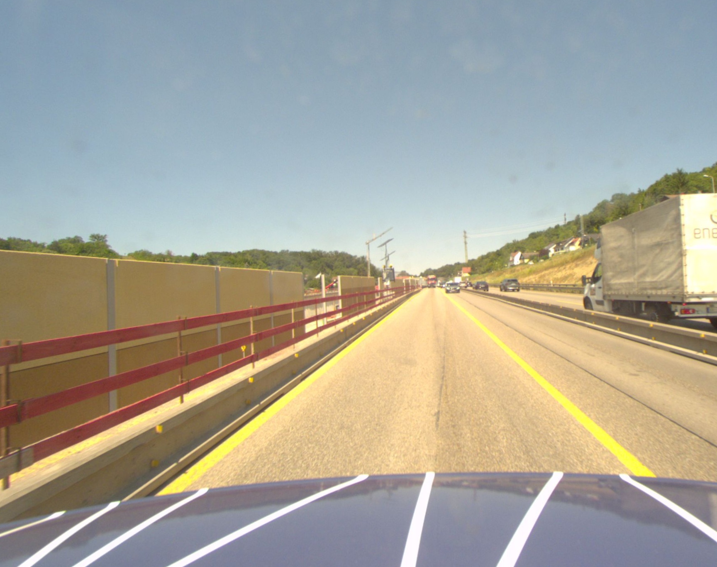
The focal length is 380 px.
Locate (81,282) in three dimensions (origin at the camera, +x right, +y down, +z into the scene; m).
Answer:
(-6.60, -0.03, 10.89)

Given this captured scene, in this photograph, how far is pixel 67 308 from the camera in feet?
34.4

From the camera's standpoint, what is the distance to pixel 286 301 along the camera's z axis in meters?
23.1

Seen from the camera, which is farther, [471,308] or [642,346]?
[471,308]

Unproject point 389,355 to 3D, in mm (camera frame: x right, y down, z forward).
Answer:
(799, 1643, 8563)

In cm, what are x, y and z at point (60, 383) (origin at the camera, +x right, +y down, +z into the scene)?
(-661, 230, 1022)

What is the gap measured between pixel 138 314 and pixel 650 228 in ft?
47.9

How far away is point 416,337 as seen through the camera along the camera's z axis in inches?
436

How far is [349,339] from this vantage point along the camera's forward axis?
10328 mm

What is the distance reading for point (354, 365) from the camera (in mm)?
7953

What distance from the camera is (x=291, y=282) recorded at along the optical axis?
24.1 m

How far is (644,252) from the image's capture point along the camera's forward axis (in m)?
8.93

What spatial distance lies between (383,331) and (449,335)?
253 centimetres

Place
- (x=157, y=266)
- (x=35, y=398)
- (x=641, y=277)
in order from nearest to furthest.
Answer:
(x=641, y=277) < (x=35, y=398) < (x=157, y=266)

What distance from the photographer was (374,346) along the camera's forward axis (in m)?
9.91

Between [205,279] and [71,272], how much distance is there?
5280 millimetres

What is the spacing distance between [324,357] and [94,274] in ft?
22.9

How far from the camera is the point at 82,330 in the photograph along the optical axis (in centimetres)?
1083

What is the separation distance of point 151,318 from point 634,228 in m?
14.6

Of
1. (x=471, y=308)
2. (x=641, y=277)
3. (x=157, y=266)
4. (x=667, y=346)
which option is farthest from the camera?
(x=471, y=308)

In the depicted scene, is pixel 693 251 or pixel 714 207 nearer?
pixel 714 207

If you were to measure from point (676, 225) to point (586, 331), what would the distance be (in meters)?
3.91

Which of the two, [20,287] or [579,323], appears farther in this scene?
[579,323]
